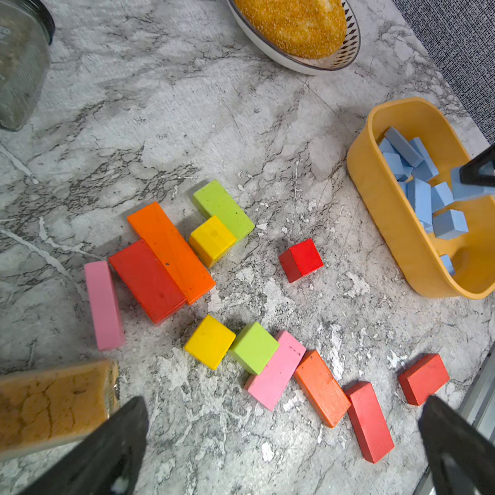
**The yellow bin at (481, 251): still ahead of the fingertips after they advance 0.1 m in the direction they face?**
yes

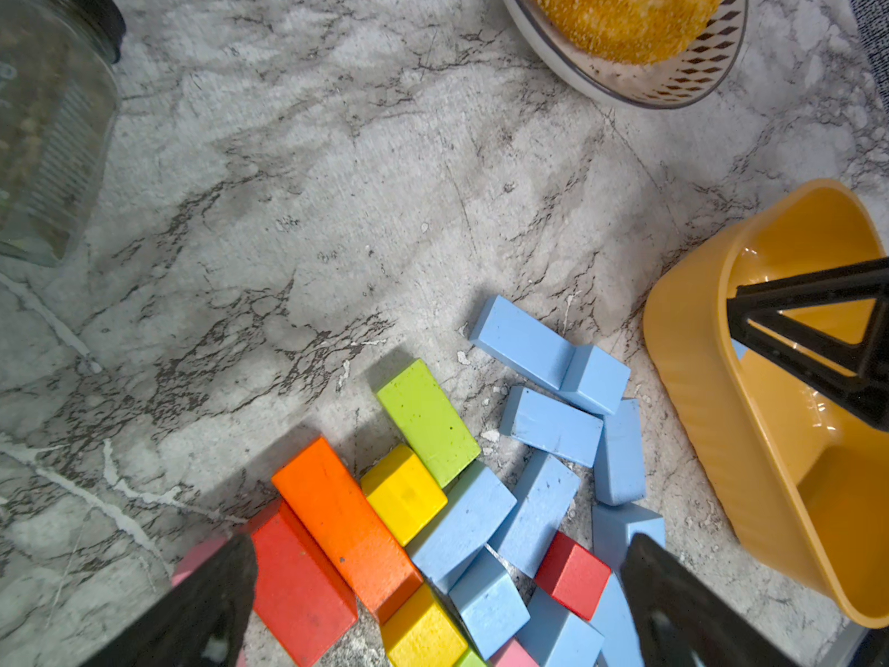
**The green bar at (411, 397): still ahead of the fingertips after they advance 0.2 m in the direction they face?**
no

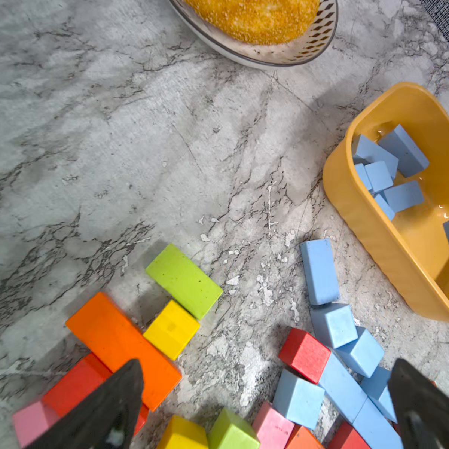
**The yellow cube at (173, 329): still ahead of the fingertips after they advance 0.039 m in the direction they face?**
yes

